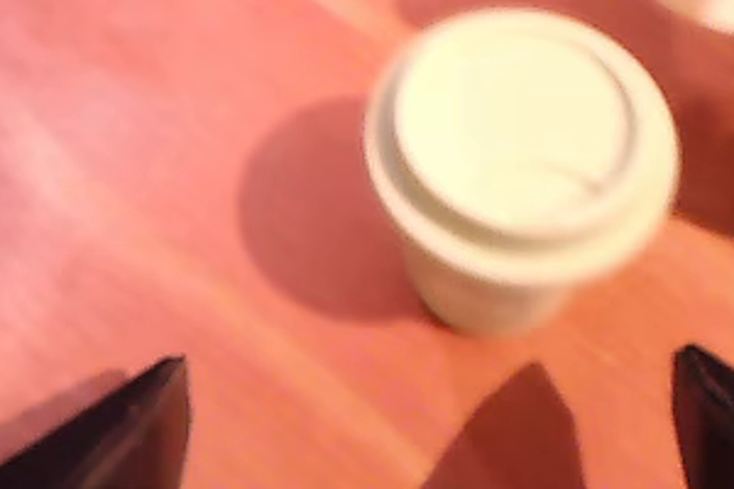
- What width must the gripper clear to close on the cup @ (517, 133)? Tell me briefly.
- The width across the cup @ (517, 133) works out to 3.5 centimeters.
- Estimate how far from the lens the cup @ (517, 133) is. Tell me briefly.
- The depth of the cup @ (517, 133) is 12.8 centimeters.
